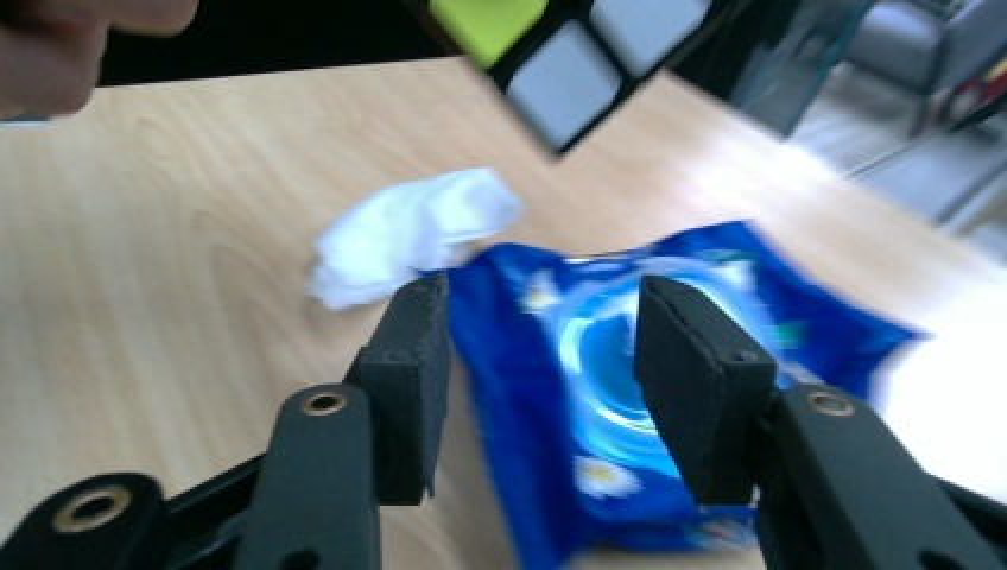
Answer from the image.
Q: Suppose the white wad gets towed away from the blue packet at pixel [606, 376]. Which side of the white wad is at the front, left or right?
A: left
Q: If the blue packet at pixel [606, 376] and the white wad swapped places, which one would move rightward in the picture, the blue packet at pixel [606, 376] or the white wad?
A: the white wad
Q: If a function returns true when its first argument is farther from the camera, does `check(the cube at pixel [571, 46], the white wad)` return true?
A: no
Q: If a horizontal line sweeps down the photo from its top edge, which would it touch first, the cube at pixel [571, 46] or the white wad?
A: the cube
